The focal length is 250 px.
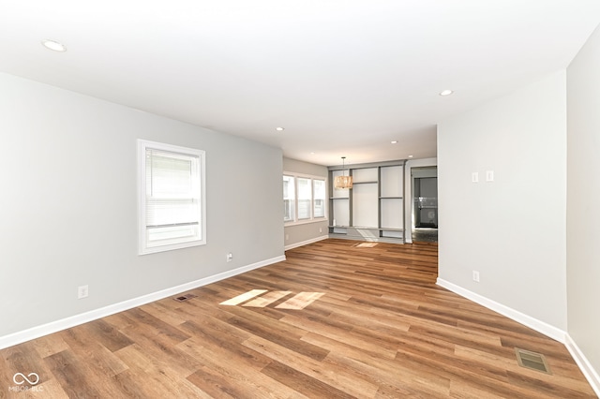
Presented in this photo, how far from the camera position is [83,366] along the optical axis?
6.84 ft

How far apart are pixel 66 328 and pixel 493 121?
538cm

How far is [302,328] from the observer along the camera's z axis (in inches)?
105

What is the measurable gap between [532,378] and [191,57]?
3.66 meters

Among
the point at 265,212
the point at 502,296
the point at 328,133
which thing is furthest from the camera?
the point at 265,212

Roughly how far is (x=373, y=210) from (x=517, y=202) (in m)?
5.57

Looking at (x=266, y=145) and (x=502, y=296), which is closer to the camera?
(x=502, y=296)

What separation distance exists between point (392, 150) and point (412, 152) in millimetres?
671

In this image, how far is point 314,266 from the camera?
17.1 feet

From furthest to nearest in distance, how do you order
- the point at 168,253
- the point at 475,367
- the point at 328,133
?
1. the point at 328,133
2. the point at 168,253
3. the point at 475,367

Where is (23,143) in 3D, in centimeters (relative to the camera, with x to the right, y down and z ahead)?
(-272, -55, 248)

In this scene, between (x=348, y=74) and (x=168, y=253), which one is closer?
(x=348, y=74)

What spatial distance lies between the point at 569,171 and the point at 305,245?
5.98m

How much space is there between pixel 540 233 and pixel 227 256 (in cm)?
426

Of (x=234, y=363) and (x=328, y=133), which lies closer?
(x=234, y=363)

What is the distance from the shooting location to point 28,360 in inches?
85.3

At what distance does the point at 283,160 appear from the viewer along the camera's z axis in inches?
272

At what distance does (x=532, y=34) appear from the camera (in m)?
1.82

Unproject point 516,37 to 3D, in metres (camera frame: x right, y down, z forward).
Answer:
(1.60, -1.20, 1.86)

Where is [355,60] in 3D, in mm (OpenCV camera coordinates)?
(475, -1185, 2141)

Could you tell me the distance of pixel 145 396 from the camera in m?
1.76

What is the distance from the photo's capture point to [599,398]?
1671mm

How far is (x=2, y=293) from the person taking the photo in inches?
92.4
